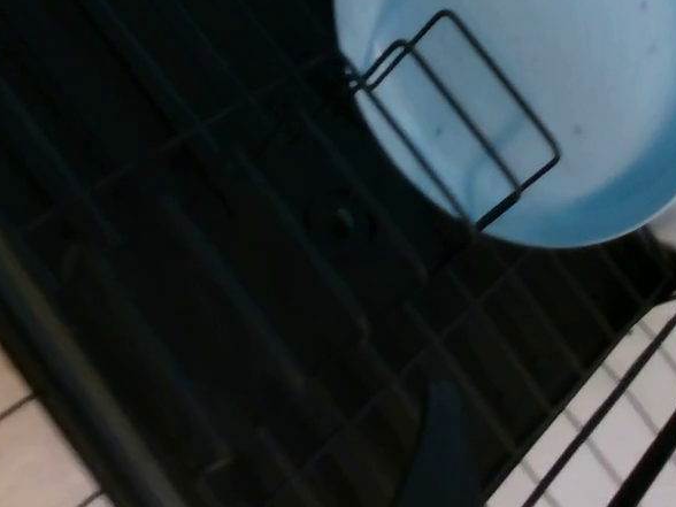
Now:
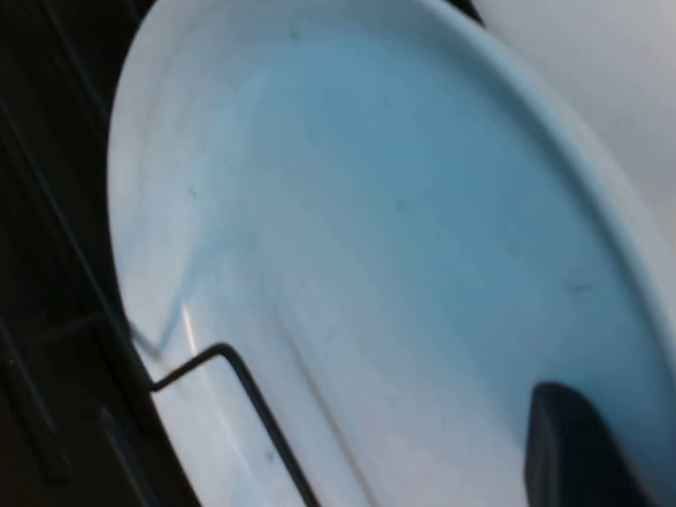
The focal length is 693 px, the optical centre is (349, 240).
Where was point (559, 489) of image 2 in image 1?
on the gripper
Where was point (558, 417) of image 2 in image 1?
on the gripper
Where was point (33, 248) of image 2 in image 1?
[234, 35]
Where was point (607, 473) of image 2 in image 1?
on the gripper
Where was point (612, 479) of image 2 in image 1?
on the gripper
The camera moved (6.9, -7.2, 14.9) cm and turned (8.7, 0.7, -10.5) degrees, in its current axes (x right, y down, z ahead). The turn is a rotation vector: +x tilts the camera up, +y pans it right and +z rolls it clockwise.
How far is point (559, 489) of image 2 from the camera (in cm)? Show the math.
In image 1: it moves with the camera, so can't triangulate
Depth by eye ≈ 8.2 cm
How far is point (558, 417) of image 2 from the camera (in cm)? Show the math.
In image 1: it moves with the camera, so can't triangulate
Depth by eye ≈ 9.9 cm
